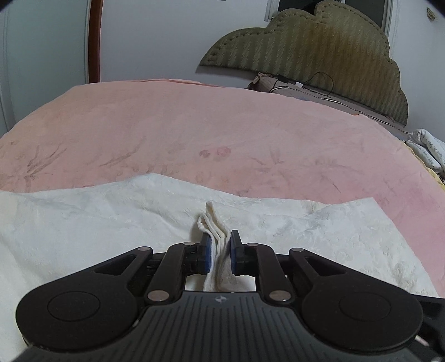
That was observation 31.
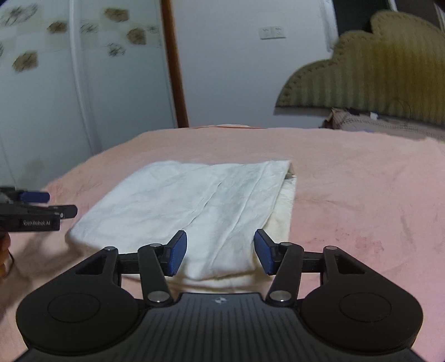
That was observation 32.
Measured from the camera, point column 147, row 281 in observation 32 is 7 centimetres away.
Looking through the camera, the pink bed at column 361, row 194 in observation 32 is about 28 centimetres away.
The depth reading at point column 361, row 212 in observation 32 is 25 centimetres.
